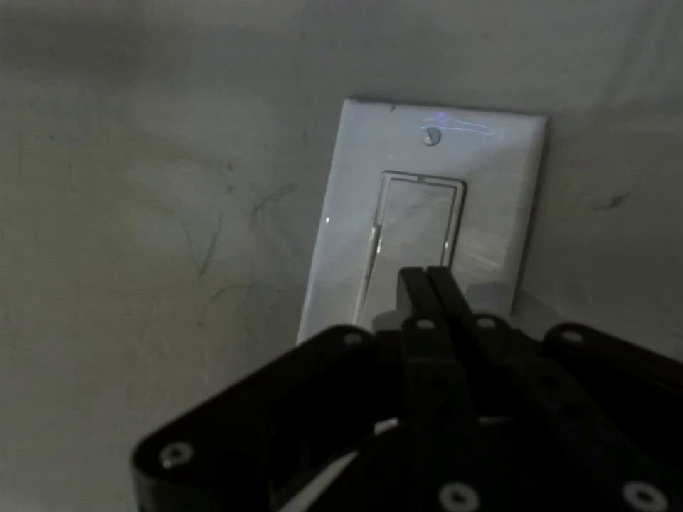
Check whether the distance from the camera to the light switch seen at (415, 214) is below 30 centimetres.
yes
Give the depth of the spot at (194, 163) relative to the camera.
24.3 centimetres
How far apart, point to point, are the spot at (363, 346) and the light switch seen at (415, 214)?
9.6 centimetres
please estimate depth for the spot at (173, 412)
24.1 centimetres
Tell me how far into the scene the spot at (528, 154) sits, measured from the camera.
19.1 centimetres
